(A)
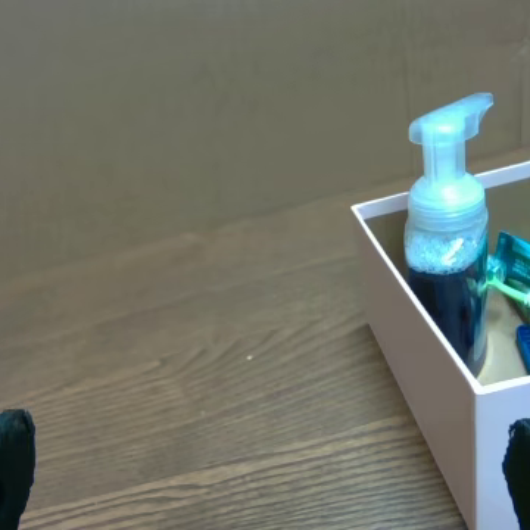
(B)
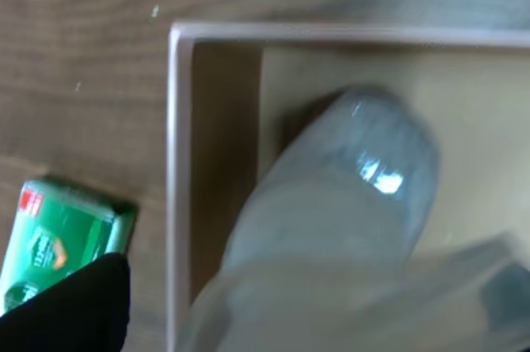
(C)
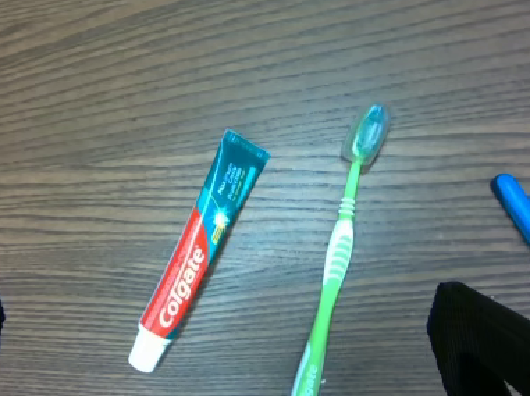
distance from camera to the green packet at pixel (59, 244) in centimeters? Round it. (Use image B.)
22

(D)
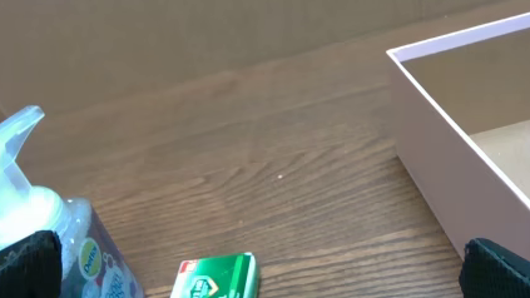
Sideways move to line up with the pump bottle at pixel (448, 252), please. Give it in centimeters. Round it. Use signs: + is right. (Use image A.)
+10

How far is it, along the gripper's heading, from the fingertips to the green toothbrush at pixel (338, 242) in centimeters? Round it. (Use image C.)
13

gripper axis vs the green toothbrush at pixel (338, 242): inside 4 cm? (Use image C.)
Nope

